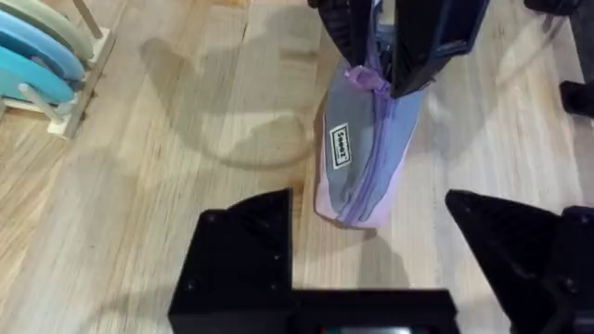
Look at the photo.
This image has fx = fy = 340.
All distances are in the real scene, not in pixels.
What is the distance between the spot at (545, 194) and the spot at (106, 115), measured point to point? 476 mm.
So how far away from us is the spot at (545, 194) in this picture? 377 mm.
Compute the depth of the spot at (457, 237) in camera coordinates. 344 mm.
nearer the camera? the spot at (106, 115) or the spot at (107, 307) The spot at (107, 307).
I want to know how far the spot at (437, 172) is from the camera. 368 mm.
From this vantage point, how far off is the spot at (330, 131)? 302 mm.
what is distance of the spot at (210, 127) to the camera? 349 mm.
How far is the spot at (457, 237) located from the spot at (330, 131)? 173 mm.
